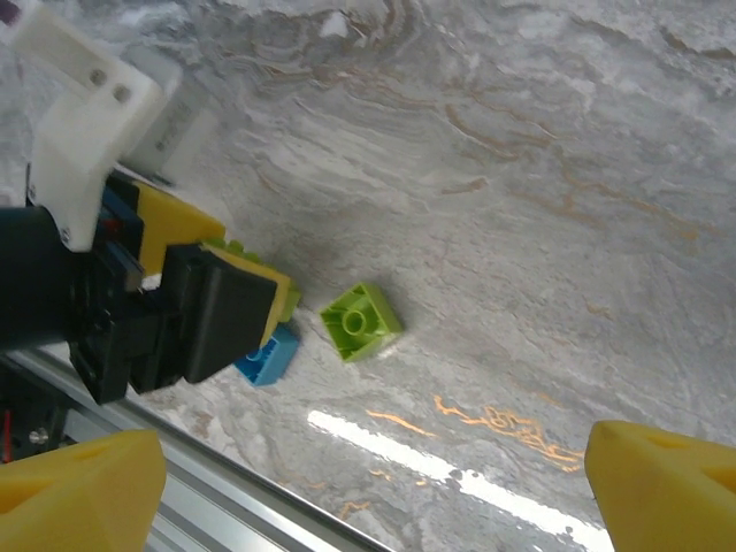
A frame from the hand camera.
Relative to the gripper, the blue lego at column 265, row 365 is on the left.
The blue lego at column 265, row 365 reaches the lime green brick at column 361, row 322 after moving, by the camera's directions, 5.6 centimeters right, 2.6 centimeters up and 1.3 centimeters back.
